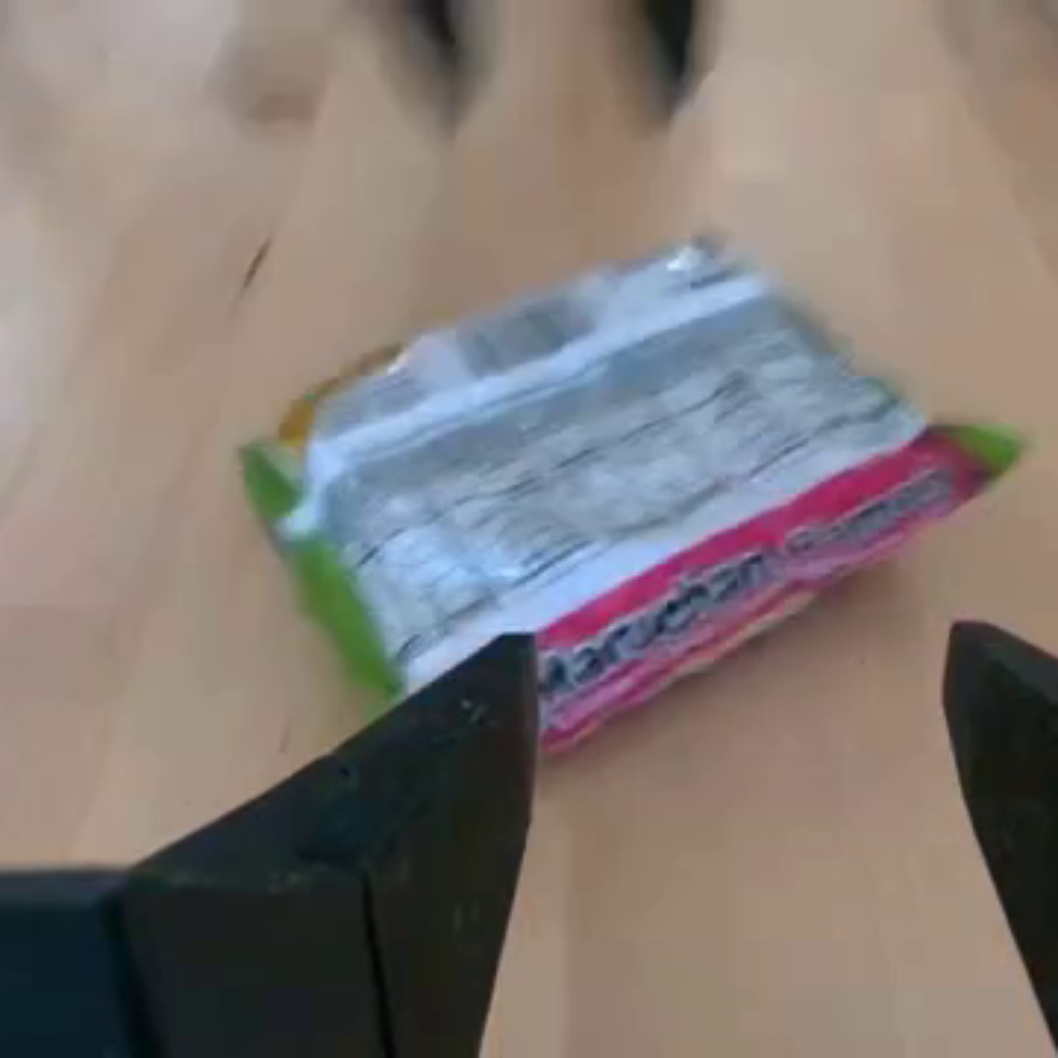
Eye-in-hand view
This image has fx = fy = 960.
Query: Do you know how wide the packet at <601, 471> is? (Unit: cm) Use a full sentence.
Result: The real width of the packet at <601, 471> is roughly 12.3 cm.
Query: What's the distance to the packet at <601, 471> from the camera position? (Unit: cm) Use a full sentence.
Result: The scene depth at the packet at <601, 471> is 19.2 cm.
